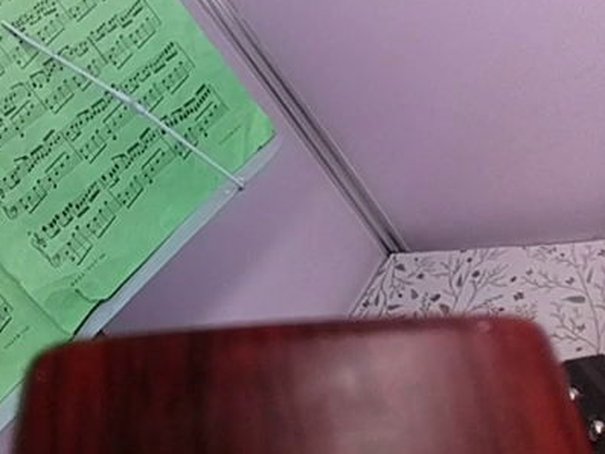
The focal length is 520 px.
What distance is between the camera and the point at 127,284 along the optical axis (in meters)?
0.31

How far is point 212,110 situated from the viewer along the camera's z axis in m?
0.35

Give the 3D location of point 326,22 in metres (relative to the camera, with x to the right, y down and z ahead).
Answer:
(0.039, -0.307, 0.739)

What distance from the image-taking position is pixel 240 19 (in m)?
0.82

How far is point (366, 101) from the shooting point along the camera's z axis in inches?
32.03

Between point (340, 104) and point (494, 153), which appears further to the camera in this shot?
point (340, 104)

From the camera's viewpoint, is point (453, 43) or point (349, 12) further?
point (349, 12)

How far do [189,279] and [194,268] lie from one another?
0.02 meters

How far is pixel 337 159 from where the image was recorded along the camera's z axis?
0.93 metres

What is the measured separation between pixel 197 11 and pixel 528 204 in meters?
0.62

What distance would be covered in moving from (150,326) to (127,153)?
0.45 metres

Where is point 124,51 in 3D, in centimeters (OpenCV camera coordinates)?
(-12.0, -11.7, 32.1)

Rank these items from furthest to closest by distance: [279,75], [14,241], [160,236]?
[279,75], [160,236], [14,241]

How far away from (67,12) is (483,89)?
55.6 cm

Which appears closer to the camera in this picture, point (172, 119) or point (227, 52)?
point (172, 119)

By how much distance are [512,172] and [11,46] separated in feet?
2.27

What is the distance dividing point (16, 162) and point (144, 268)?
0.10 metres

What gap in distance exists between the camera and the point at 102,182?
314mm

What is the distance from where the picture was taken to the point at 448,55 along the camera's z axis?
2.191ft

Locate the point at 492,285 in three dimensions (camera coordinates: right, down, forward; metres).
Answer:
(0.289, 0.093, 0.753)

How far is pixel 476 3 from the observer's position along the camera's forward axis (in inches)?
23.15

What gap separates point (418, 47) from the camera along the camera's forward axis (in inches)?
27.02

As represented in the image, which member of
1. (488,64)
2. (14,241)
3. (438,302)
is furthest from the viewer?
(438,302)
